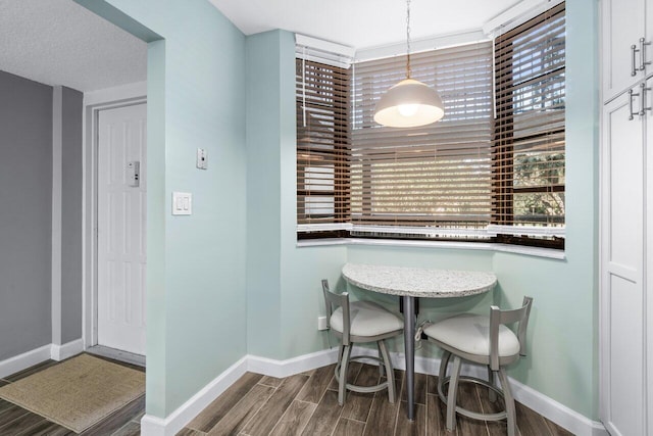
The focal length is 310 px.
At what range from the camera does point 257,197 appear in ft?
7.58

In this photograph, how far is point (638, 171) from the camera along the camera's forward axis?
1.34m

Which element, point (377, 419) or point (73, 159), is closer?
point (377, 419)

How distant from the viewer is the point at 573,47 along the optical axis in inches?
67.5

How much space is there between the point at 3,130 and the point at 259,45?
2082 millimetres

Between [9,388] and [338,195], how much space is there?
2.75 metres

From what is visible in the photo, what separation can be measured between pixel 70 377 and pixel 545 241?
3.49 m

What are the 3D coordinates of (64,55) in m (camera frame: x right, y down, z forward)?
(-1.83, -1.14, 2.17)

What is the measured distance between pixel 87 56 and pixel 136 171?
87 cm

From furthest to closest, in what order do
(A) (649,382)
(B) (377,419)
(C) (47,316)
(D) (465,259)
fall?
1. (C) (47,316)
2. (D) (465,259)
3. (B) (377,419)
4. (A) (649,382)

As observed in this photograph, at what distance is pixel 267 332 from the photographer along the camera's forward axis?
2.30 m

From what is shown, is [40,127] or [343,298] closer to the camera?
[343,298]

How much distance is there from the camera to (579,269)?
1.69 m

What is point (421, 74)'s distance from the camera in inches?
94.0

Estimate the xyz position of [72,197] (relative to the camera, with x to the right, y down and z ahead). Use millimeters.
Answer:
(-2242, -180, 2744)

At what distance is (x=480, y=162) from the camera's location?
2.26 meters

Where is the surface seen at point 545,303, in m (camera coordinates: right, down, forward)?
(1.31, 0.51, 1.85)

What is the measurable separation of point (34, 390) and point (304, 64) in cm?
304

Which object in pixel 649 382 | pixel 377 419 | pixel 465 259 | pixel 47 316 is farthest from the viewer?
pixel 47 316

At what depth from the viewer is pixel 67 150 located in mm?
2703

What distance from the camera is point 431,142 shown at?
7.79 ft

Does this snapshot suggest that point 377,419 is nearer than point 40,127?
Yes

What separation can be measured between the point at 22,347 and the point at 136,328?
2.73 feet
